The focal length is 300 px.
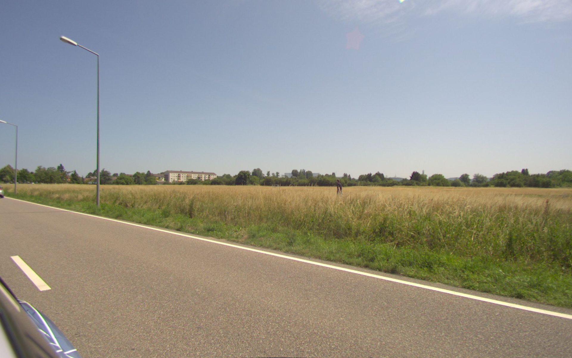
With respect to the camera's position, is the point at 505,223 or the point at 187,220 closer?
the point at 505,223

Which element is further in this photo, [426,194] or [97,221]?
[97,221]

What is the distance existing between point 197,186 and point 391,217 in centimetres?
1081

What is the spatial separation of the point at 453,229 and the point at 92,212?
51.2 feet

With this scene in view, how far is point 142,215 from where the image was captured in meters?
12.0

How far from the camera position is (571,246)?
4721 millimetres

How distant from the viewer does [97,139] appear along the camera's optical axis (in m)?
16.2

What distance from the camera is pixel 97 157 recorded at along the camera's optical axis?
16.2 m

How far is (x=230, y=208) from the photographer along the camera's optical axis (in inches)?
425

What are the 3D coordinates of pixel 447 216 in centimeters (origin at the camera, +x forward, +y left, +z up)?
(674, -375, -85)

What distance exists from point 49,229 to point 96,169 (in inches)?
285

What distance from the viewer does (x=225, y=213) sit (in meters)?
10.6

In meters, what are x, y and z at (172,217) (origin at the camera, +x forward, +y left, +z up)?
(11.72, 4.32, -1.53)

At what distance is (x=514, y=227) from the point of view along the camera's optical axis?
207 inches

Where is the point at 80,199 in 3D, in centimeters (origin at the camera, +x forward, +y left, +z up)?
(2133, 1445, -152)

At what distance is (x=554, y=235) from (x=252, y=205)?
9.17 m

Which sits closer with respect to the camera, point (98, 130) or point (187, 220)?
point (187, 220)

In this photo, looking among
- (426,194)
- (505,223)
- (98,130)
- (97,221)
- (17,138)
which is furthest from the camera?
(17,138)

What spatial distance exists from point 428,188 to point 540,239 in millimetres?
4322

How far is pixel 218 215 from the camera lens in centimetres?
1077

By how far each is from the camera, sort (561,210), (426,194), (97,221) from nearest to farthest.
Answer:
(561,210)
(426,194)
(97,221)

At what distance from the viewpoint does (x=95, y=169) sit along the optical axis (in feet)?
52.5

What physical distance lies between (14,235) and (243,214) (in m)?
6.70
